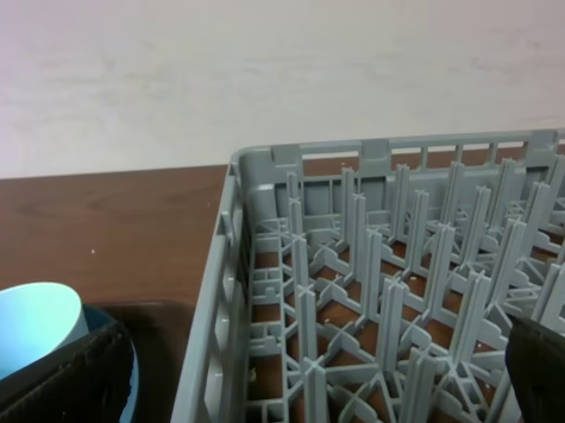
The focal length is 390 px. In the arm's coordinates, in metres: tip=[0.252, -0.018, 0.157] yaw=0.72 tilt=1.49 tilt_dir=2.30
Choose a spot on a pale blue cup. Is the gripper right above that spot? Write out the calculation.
Pale blue cup: pixel (11, 327)
Where the gripper would land: below the picture
Error right in the picture ≈ -0.187 m
Error up in the picture ≈ 0.100 m
Picture right, in the arm's axes = (cos(yaw), sin(yaw)) = (cos(0.72), sin(0.72)) = (0.752, 0.659)
Picture up, in the arm's axes = (-sin(yaw), cos(yaw)) = (-0.659, 0.752)
Move = error right × picture right + error up × picture up = -0.187 × (0.752, 0.659) + 0.100 × (-0.659, 0.752) = (-0.207, -0.048) m
Target = tip + move = (0.252, -0.018) + (-0.207, -0.048) = (0.045, -0.066) m
Length of the move = √((-0.207)² + (-0.048)²) = 0.212 m
Lined up (within 0.02 m)? 0.212 ≥ 0.02, so no
